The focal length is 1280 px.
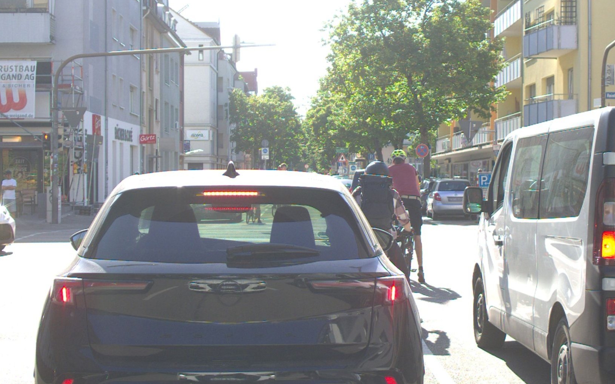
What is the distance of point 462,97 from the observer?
6074cm

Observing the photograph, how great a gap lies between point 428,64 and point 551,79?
596 cm

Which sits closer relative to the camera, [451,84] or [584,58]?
[584,58]

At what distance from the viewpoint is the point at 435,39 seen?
174 feet

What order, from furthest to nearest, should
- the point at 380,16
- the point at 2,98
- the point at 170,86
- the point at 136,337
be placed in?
the point at 170,86 > the point at 380,16 > the point at 2,98 > the point at 136,337

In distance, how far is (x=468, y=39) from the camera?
177 ft

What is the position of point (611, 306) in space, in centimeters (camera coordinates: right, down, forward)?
(165, 62, 698)

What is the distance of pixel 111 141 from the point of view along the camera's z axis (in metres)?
47.0

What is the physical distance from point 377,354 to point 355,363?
0.39 feet

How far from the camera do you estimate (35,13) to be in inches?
1829

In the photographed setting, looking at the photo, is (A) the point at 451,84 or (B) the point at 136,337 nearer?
(B) the point at 136,337

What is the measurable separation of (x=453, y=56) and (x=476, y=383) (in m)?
44.4

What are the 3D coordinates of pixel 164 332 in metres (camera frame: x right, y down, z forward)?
(-0.62, 0.60, 5.51)

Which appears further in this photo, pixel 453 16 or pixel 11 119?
pixel 453 16

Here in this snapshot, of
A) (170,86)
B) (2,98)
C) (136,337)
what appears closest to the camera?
(136,337)

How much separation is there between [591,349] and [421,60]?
154ft

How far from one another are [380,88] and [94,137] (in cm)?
1670

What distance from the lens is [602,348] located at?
282 inches

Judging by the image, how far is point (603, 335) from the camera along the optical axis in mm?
7136

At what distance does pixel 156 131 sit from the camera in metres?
67.1

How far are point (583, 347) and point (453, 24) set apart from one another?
47933 millimetres

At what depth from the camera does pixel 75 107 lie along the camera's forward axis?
40.8m

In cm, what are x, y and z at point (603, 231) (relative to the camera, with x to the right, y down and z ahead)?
(166, 22, 722)
